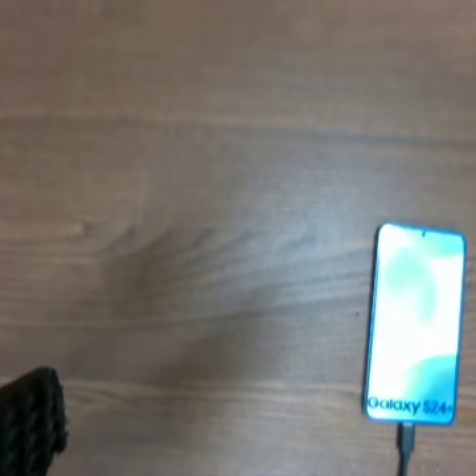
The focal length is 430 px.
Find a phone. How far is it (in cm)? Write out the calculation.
Position in the image: (421, 253)
Edges: (408, 422), (424, 229)
Size in the image = sqrt((424 - 408)**2 + (422 - 229)**2) = 194 px
Actual size ~ 15.8 cm
Distance = focal length * actual size / size in the image = 430 * 15.8 / 194 = 35.0 cm
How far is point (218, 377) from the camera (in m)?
0.342
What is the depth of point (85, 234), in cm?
34.2
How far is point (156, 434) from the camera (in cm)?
33.4
